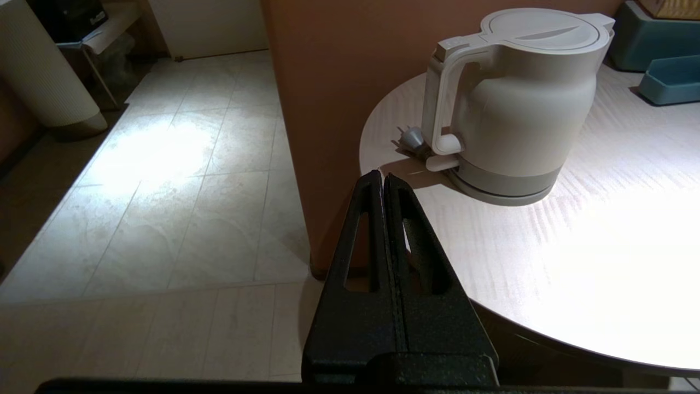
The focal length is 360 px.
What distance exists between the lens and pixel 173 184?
159.2 cm

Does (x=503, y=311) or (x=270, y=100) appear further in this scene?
(x=270, y=100)

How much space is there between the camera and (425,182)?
0.457 metres

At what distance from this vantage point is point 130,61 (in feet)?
8.157

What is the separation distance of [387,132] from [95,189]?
1611 millimetres

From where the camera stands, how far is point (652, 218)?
1.321 ft

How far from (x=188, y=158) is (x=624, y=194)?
171.1 centimetres

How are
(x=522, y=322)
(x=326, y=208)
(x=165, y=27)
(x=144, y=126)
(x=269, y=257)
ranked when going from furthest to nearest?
(x=165, y=27) → (x=144, y=126) → (x=269, y=257) → (x=326, y=208) → (x=522, y=322)

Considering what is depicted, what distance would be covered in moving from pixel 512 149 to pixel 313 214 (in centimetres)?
69.1

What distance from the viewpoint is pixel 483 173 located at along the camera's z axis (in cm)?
40.7

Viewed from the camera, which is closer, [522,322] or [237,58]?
[522,322]

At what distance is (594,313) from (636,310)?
0.039 metres

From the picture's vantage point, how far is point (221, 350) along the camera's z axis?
1.055 meters

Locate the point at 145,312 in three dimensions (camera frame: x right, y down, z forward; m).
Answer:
(-0.669, 0.361, 1.157)

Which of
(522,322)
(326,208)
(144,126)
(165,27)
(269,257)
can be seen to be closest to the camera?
(522,322)

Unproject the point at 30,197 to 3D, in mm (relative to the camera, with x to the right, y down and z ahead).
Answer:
(-1440, -25, 1589)

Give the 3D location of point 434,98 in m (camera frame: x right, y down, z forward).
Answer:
(0.085, -0.104, 0.353)

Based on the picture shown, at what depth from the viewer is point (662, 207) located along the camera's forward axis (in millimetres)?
414

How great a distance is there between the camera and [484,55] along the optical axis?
0.336 meters

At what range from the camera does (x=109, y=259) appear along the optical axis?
4.333 ft

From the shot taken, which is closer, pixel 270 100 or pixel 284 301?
pixel 284 301

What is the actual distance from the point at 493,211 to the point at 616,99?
0.393 metres

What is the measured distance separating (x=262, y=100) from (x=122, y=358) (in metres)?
1.474
